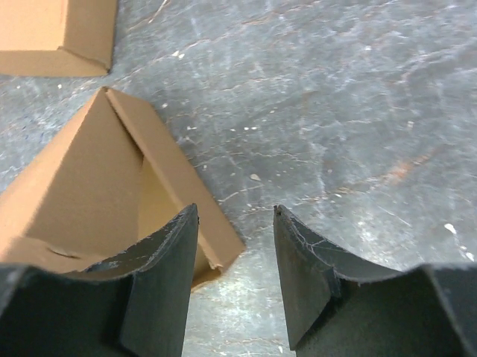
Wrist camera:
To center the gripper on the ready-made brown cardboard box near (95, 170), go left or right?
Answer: left
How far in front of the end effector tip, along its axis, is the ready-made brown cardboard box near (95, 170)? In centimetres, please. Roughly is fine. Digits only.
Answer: 5
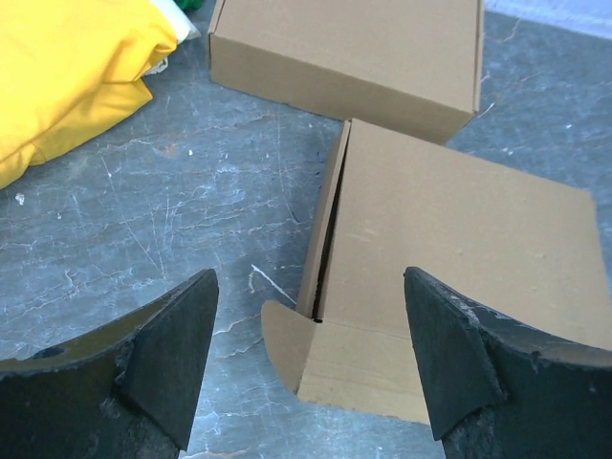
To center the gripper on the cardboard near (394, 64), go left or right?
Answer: right
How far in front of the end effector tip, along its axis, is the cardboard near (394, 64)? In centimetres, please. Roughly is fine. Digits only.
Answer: 26
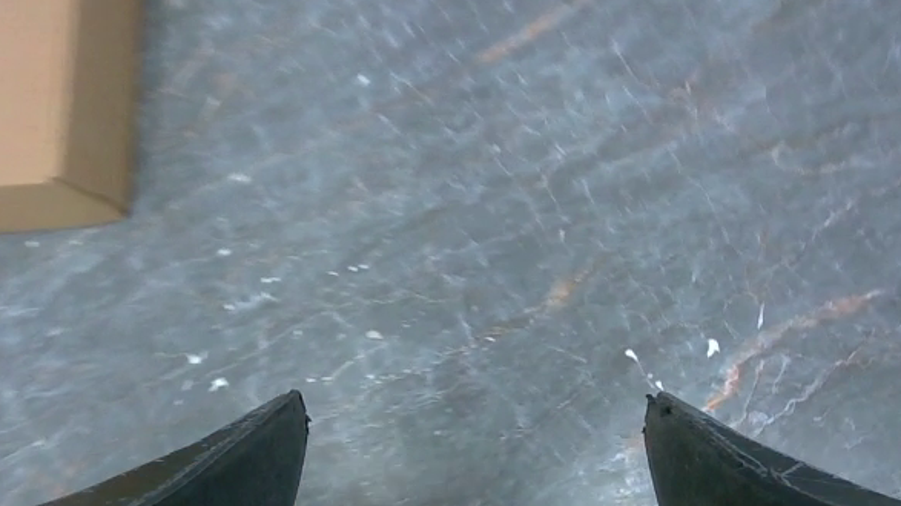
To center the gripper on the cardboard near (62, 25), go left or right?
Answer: left
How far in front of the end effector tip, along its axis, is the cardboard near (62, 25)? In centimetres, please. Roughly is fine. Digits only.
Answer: 31
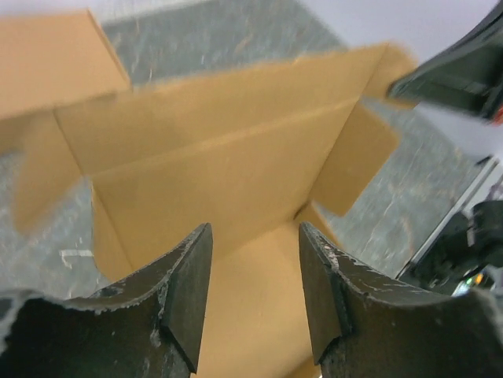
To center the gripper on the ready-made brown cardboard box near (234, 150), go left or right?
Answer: left
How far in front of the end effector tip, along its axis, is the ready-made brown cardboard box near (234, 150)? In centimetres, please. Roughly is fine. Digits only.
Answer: 11
